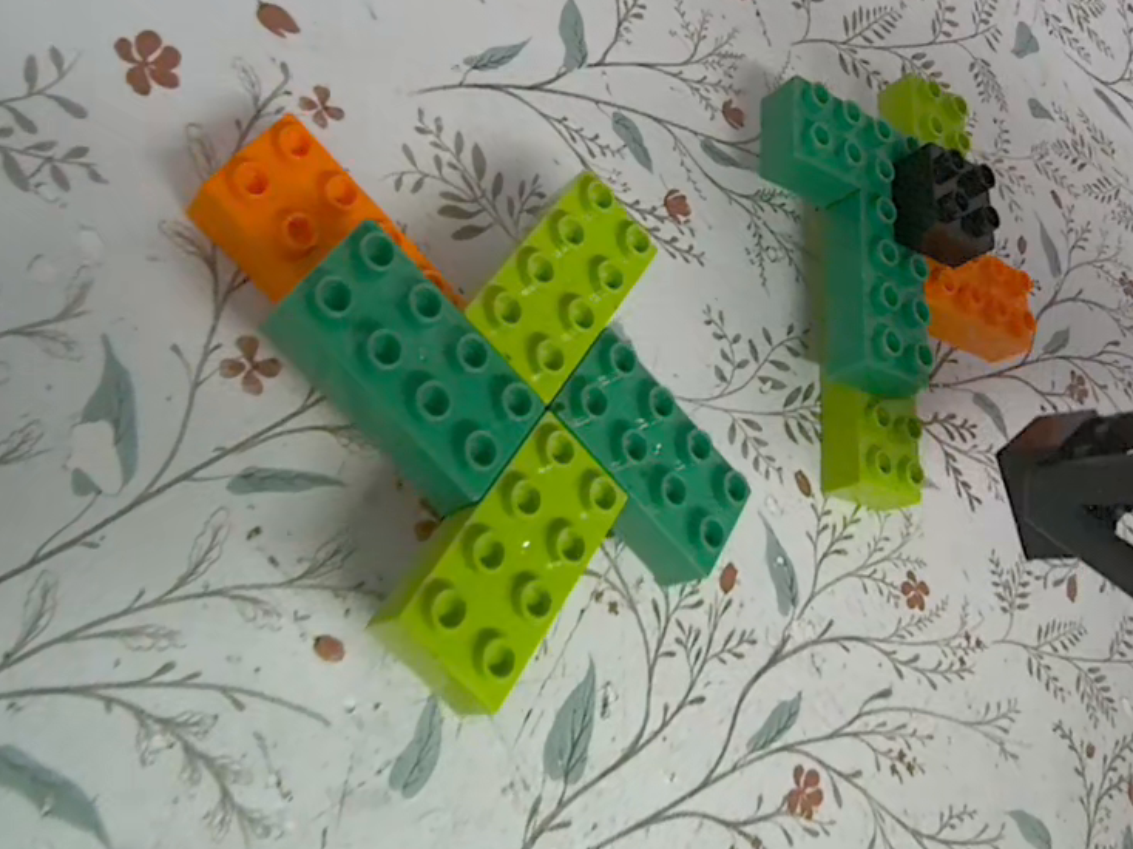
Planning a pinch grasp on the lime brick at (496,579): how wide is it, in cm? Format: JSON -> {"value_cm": 3.4}
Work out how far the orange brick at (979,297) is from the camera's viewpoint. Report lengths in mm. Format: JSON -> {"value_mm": 399}
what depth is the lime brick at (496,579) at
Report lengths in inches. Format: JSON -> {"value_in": 9.6}
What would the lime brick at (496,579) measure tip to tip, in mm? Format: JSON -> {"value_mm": 65}
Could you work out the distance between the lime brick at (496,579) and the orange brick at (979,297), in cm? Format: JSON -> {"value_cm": 23.2}
